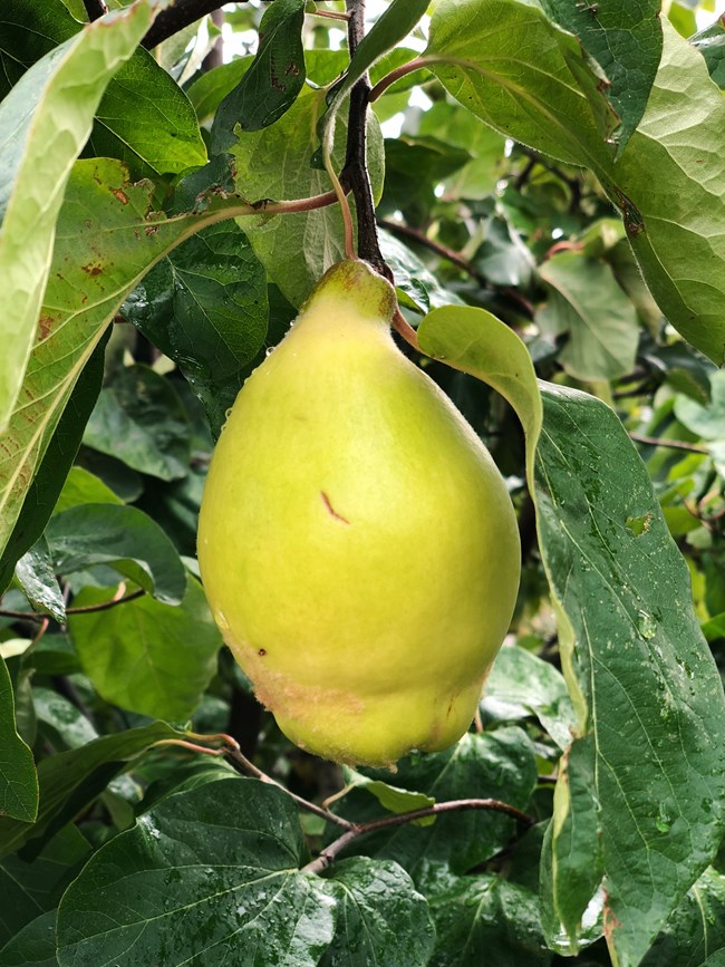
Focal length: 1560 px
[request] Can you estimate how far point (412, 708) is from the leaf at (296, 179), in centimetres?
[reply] around 15.4 centimetres
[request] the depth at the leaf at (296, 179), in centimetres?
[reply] around 41.2 centimetres
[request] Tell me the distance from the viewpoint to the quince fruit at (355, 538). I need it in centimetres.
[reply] around 31.7 centimetres
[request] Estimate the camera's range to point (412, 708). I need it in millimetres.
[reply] around 330 millimetres
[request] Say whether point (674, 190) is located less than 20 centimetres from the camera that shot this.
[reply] no
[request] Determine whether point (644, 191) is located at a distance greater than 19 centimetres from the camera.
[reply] yes
